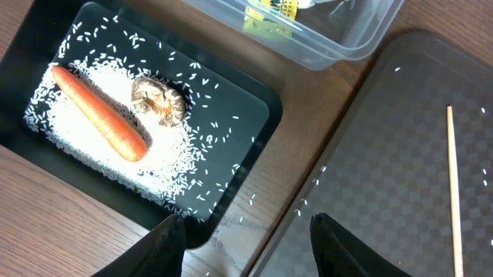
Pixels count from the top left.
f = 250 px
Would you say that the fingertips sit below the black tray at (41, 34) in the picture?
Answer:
Yes
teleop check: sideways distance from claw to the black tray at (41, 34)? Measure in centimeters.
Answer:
Left 22 centimeters
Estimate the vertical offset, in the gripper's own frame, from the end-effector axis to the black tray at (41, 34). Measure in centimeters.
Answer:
Up 6 centimeters
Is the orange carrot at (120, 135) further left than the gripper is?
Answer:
Yes
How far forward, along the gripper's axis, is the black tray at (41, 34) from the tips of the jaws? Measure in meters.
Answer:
0.22 meters
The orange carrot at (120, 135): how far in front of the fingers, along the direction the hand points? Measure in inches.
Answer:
6 inches
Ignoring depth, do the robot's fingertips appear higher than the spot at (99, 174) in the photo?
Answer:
No
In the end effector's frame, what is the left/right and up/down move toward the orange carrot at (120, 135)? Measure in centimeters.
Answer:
Left 13 centimeters, down 4 centimeters
